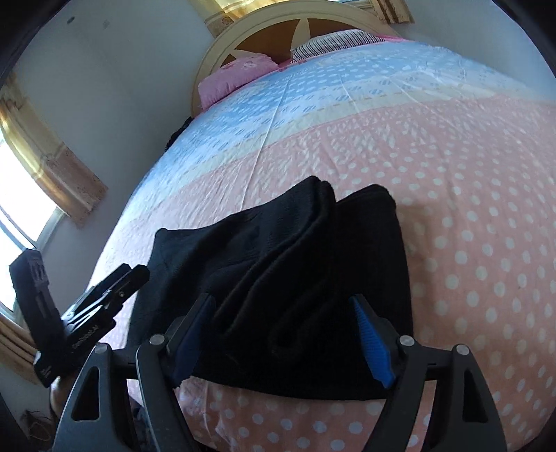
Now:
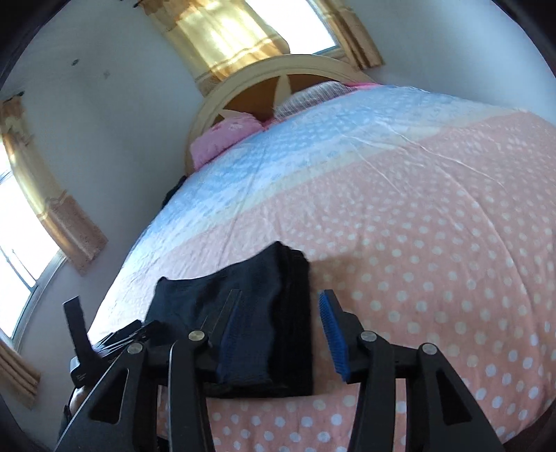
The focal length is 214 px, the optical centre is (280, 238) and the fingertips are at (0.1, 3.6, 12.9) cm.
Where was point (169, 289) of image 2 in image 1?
[167, 241]
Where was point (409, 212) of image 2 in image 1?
[493, 168]
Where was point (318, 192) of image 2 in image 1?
[373, 127]
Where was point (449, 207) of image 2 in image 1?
[529, 174]
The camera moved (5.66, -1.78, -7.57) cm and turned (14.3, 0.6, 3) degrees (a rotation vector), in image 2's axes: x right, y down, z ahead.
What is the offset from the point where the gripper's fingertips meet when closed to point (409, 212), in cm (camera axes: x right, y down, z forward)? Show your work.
Match in image 1: (493, 168)
Lens distortion: too large to triangulate
Estimated depth: about 21.3 cm
Right of the camera: about 14.9 cm
Down from the camera: about -3.0 cm
Offset = (right, down, depth) - fingertips = (14.9, -3.0, 21.3) - (0.1, 3.6, 12.9) = (14.8, -6.6, 8.4) cm
Between the fingers? no
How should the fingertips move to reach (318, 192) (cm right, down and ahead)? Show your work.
Match in image 1: (373, 127)
Lens distortion: too large to triangulate
Estimated depth: about 36.3 cm
Right of the camera: about 6.7 cm
Down from the camera: about -8.0 cm
Offset = (right, down, depth) - fingertips = (6.7, -8.0, 36.3) - (0.1, 3.6, 12.9) = (6.6, -11.6, 23.4) cm
Between the fingers? no
